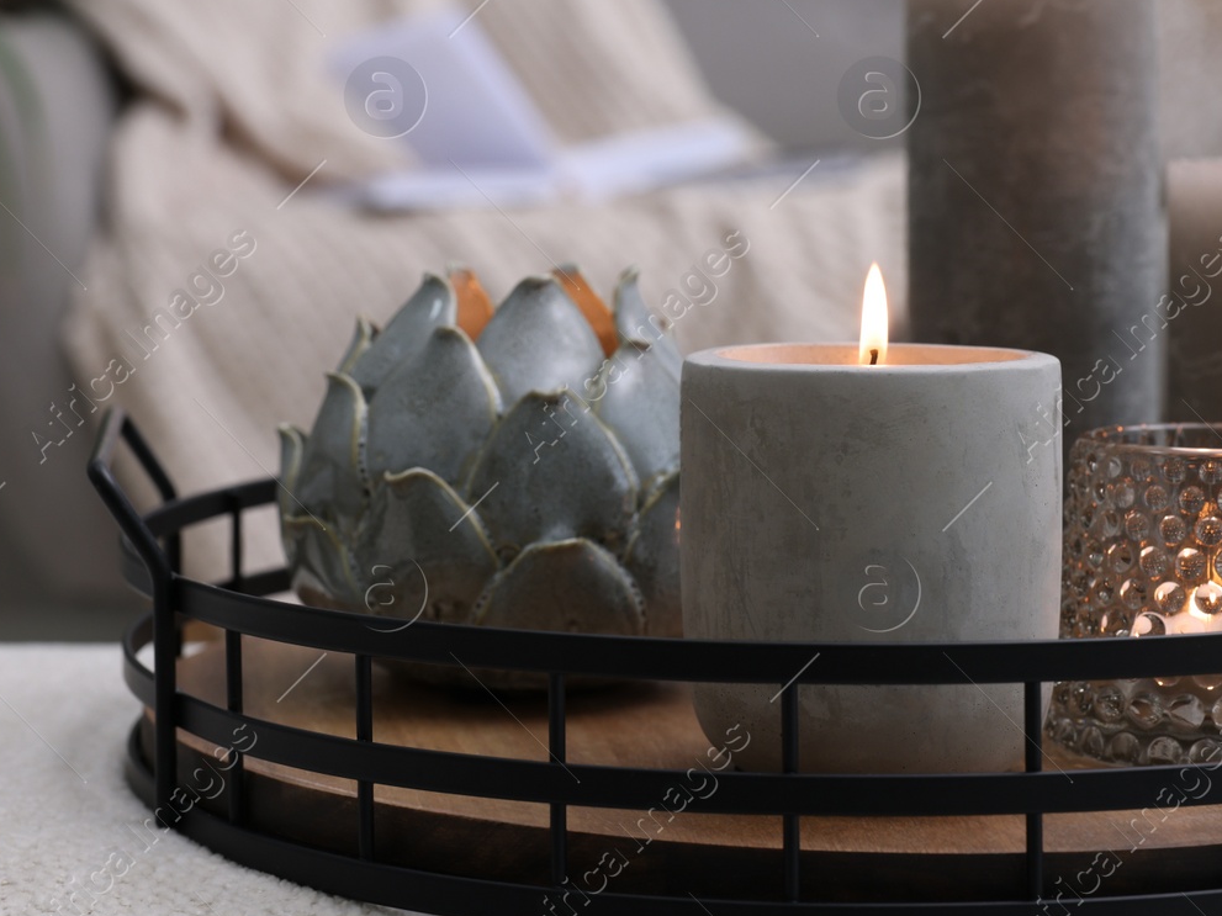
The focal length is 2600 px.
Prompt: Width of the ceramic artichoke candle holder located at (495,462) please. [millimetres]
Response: 94 mm.

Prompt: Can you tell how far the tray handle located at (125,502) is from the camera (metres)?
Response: 0.554 m.

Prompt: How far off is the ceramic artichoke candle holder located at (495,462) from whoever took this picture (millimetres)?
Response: 590 mm.

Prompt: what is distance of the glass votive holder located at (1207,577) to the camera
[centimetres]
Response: 56.4 cm.

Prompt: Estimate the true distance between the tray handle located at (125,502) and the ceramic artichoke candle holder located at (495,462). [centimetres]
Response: 8.5 cm.

